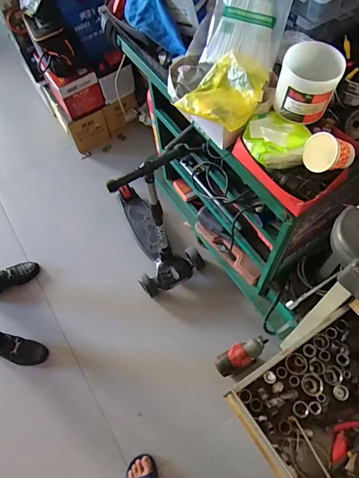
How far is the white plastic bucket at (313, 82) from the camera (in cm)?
71.7
